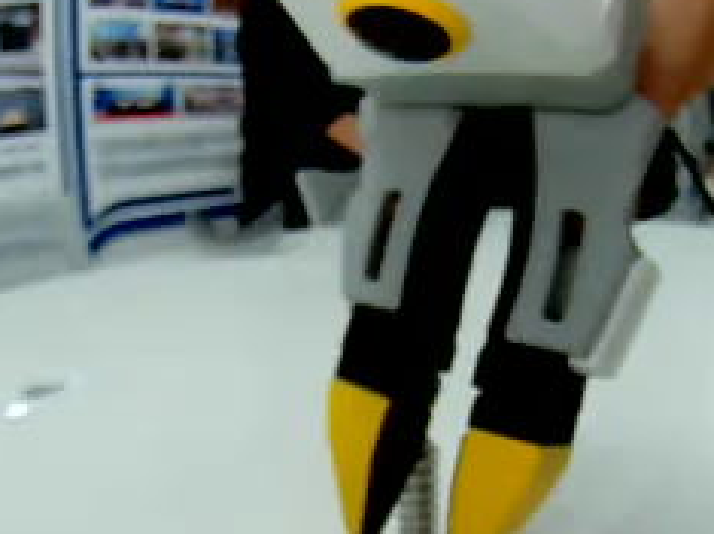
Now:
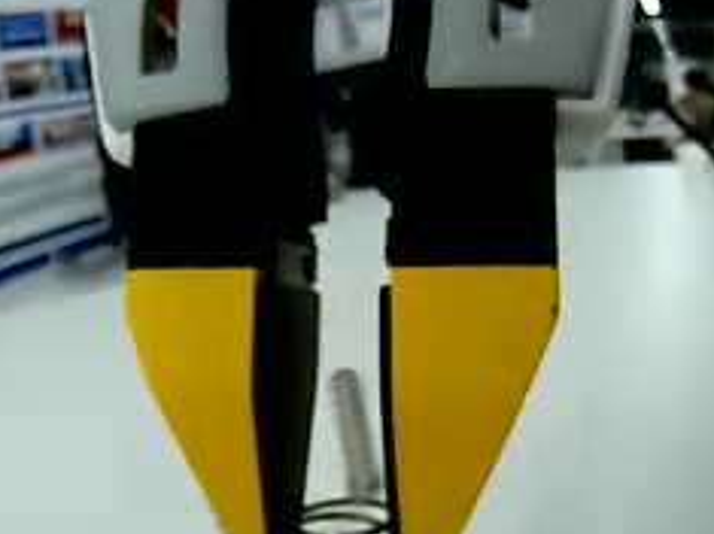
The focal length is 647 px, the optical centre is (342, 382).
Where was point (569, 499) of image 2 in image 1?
[687, 526]
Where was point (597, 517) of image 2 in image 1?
out of view
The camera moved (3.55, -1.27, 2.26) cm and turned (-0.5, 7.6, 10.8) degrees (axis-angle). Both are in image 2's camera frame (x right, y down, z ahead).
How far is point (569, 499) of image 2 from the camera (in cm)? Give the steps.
Same point in image 1: (687, 526)
Lens distortion: too large to triangulate
Depth ≈ 25.5 cm
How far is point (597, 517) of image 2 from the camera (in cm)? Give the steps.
Same point in image 1: out of view, so can't triangulate
Depth ≈ 23.9 cm
